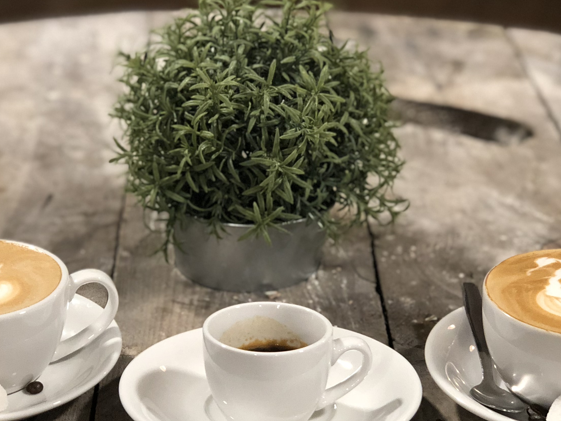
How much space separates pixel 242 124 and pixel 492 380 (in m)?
0.29

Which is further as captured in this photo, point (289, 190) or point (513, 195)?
point (513, 195)

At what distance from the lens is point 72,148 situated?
128 cm

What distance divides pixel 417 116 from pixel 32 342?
0.77 metres

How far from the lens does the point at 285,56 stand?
914mm

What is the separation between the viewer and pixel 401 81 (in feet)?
4.81

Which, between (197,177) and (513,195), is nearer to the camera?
(197,177)

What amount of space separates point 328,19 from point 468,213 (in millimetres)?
622

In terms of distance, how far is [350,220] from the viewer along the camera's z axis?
1.09 metres

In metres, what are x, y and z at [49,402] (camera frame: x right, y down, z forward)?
(-0.16, 0.14, 0.72)

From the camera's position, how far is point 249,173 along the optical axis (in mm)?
875

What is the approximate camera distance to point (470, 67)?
5.01ft

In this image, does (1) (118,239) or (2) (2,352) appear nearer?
(2) (2,352)

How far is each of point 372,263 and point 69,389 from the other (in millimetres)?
366

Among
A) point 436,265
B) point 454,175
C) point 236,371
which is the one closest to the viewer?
point 236,371

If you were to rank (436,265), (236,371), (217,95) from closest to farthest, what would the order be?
(236,371) < (217,95) < (436,265)

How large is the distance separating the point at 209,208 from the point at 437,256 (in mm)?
259

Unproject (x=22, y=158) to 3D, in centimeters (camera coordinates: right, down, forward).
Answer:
(-32, -6, 124)

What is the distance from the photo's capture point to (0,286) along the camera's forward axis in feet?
2.49

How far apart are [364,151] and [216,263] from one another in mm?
170

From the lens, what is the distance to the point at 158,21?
5.39 feet

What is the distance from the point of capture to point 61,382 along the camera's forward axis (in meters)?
0.78

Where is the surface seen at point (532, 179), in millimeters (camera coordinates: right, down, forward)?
(296, -36, 1199)
